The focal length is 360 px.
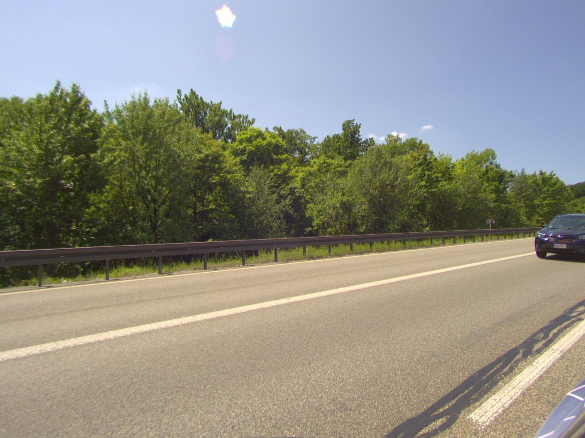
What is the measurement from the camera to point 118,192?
14946 mm

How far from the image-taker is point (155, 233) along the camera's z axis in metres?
16.3

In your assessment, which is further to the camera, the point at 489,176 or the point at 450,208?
the point at 489,176

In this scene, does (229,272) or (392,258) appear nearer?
(229,272)

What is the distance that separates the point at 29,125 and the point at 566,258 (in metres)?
20.9

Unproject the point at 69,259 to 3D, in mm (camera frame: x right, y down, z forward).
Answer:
(-4897, 852, 7906)

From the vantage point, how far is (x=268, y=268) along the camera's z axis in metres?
10.2

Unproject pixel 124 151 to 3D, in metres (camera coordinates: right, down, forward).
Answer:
(-6.54, -2.53, 13.99)

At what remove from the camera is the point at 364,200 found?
1007 inches

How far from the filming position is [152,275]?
9.22 metres

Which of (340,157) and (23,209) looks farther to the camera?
(340,157)

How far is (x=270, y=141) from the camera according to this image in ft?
87.9

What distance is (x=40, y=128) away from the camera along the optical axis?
40.5ft

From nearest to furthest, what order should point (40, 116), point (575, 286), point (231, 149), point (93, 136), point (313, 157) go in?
point (575, 286) → point (40, 116) → point (93, 136) → point (231, 149) → point (313, 157)

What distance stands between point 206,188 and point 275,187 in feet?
16.3

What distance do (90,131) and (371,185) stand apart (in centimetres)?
1721

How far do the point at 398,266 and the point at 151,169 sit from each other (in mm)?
10148

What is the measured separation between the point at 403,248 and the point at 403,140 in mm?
44304

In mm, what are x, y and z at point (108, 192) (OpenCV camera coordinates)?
(-7528, -1045, 14697)

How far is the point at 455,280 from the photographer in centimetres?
859

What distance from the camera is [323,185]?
39.2 m

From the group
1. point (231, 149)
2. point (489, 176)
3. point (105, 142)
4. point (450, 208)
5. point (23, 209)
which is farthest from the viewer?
point (489, 176)

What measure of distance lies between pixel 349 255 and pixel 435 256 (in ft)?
10.5
